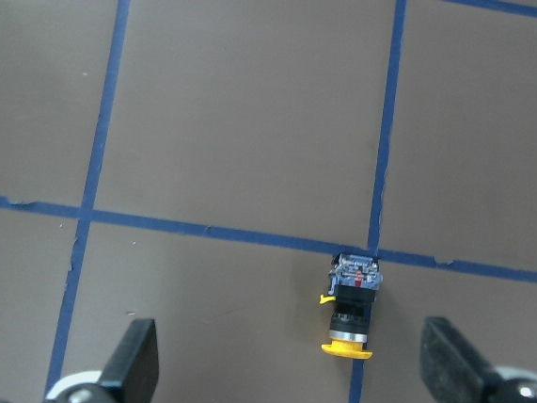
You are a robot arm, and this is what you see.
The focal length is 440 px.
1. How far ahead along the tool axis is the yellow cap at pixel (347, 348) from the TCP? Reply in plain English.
15.8 centimetres.
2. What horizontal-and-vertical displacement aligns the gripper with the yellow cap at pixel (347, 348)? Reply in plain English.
5.4 centimetres right and 8.9 centimetres down in the gripper's frame.
